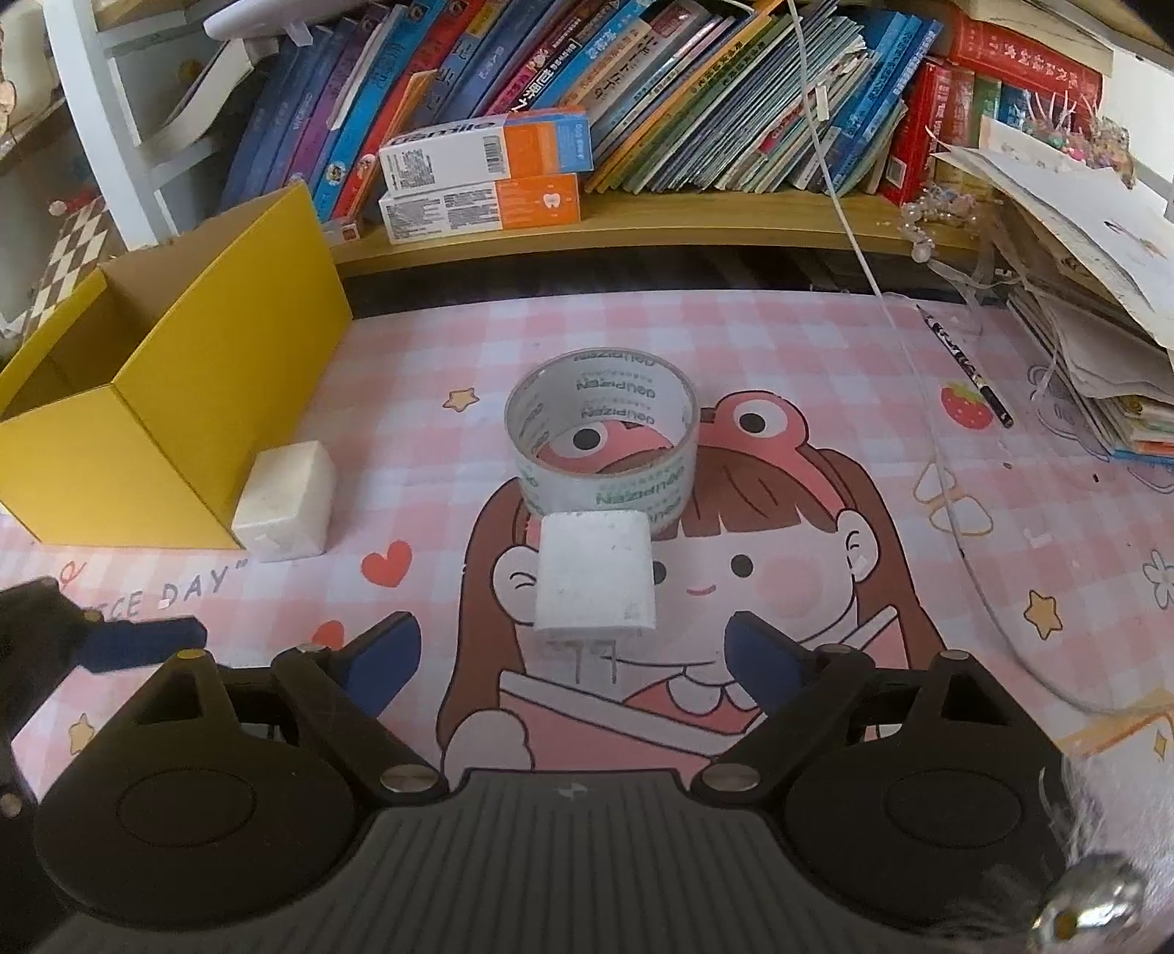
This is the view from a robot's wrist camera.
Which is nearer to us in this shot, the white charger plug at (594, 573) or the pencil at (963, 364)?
The white charger plug, I think.
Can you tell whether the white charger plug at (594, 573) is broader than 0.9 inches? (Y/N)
Y
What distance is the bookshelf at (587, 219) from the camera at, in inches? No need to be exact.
Looks like 14 inches.
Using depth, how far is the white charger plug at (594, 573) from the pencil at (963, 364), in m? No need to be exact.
Close to 0.29 metres.
